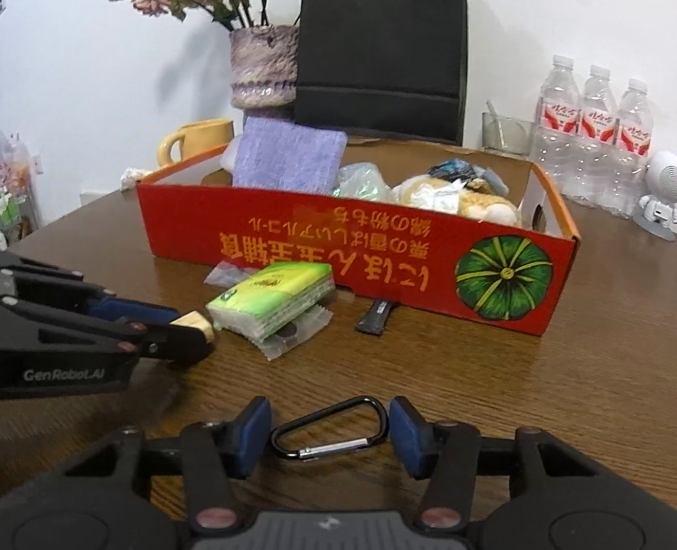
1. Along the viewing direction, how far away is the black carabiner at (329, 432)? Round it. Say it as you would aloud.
Seventeen centimetres.
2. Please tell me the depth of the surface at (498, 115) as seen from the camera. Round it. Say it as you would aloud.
Fifty-five centimetres.
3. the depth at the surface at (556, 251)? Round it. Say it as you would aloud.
Nineteen centimetres.
